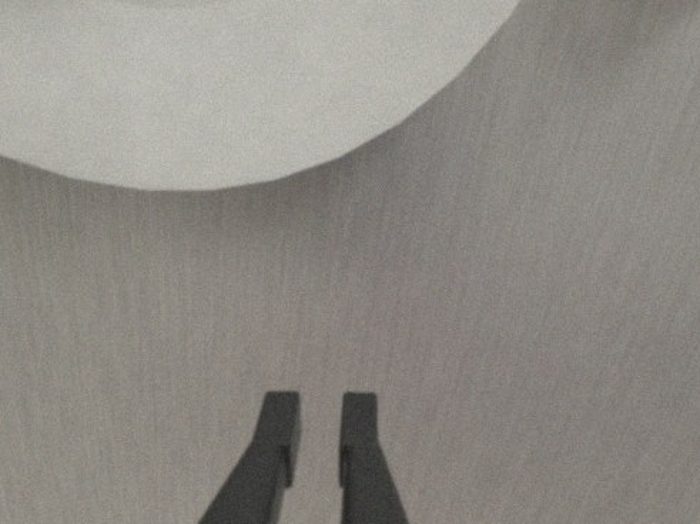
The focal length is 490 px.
**Question:** remaining gripper advance to point (502, 490)? No need to be exact. Write numbers in words.
**Answer:** eight centimetres

**Question:** Is the gripper more to the left than point (502, 490) is?
**Answer:** yes

